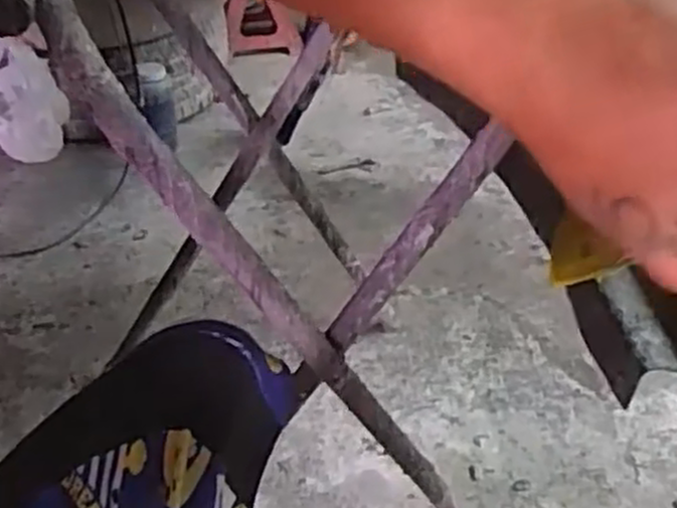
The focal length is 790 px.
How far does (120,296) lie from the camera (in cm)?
137.9

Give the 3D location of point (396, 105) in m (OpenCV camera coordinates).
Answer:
(0.152, -0.389, 2.062)

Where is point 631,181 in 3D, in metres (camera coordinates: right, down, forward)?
(0.073, -0.018, 0.199)

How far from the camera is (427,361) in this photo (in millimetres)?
1278

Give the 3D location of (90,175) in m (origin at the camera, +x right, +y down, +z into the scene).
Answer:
(-0.560, -0.177, 1.758)

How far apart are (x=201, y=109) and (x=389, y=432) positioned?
1.44 metres

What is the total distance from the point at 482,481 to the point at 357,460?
0.18m

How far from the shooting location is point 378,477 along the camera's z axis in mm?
1098

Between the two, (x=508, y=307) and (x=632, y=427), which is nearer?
(x=632, y=427)

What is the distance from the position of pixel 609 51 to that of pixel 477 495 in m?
0.96

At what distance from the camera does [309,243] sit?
1.53 m

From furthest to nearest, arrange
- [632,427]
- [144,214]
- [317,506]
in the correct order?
1. [144,214]
2. [632,427]
3. [317,506]

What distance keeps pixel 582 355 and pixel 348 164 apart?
74.8cm

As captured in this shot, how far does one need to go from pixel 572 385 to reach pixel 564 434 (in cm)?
10.2

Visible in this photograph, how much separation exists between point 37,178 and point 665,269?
1.74 metres

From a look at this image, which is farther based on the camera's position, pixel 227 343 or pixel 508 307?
pixel 508 307

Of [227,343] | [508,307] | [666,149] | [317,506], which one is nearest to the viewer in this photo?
[666,149]

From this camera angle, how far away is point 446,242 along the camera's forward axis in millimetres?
1536

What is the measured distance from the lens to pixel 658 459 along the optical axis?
1.14 meters

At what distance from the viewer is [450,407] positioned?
120.5 cm

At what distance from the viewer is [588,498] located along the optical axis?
1.08m

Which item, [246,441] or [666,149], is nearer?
[666,149]

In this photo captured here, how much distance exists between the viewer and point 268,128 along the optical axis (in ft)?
3.33
